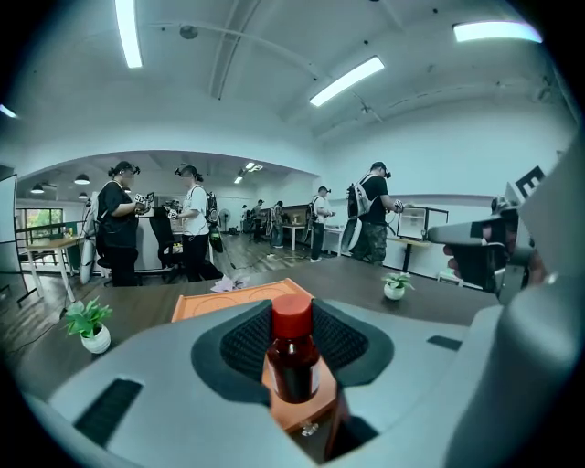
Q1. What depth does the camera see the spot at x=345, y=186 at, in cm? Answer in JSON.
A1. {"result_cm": 308.5}

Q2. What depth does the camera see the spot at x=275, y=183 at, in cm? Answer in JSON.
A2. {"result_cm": 567.9}

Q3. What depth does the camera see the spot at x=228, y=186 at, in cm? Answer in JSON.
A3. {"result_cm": 518.2}

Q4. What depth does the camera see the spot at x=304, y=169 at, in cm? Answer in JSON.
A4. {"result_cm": 325.1}

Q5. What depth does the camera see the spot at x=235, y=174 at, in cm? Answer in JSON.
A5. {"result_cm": 525.7}

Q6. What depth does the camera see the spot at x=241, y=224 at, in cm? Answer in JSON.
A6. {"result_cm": 567.2}

